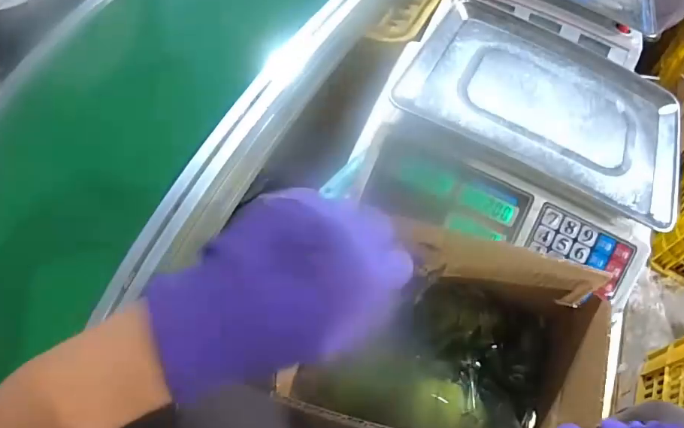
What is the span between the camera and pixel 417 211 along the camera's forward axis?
0.477 meters

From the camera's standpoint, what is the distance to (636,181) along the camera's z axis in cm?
42.2

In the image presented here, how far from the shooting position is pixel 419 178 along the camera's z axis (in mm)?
468

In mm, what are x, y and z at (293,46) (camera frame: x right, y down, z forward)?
(-69, -222, 589)

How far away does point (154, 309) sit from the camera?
19.5cm

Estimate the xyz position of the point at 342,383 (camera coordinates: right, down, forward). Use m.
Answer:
(-0.002, 0.116, 0.304)

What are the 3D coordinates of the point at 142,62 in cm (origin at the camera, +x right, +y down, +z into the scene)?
(-38.4, -28.5, 78.4)

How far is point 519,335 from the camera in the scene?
35.3 centimetres

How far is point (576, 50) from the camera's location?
52.0 cm

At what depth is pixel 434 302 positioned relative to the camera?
0.350 metres

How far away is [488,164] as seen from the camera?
0.442 m

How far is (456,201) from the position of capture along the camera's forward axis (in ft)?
1.510

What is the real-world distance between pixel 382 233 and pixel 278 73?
0.387m
